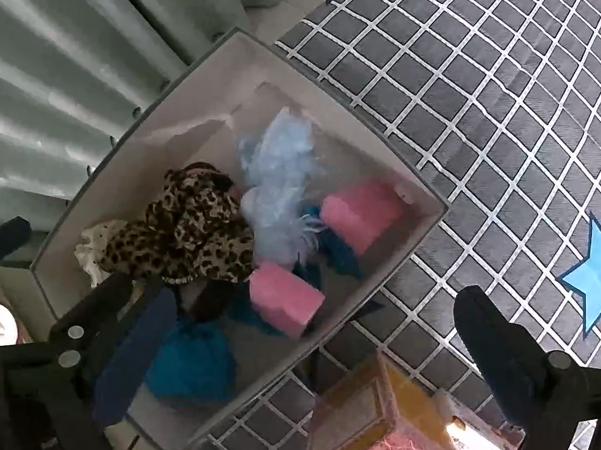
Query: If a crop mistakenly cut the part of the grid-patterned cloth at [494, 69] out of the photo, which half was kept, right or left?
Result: left
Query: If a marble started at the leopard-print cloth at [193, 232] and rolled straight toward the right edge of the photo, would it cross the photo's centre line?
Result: yes
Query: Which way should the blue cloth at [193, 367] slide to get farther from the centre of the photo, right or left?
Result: left
